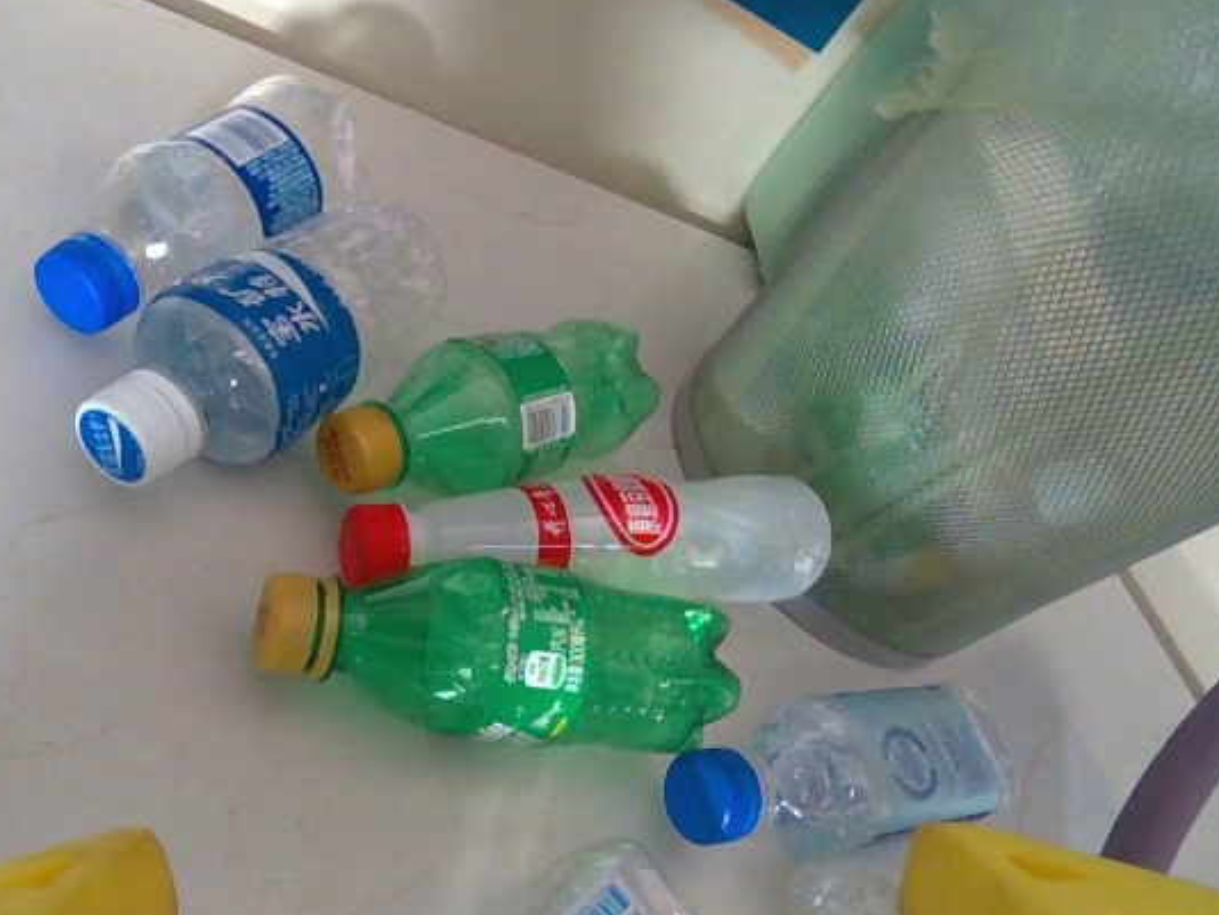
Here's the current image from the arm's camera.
Input: Pushing it toward the image centre, which direction does the blue-labelled bottle at pixel [259, 345] go: right or left?
Output: right
Input: Were the photo reflected across its horizontal midline, where would the white bottle at pixel [197, 197] end up, right or left?
Output: left
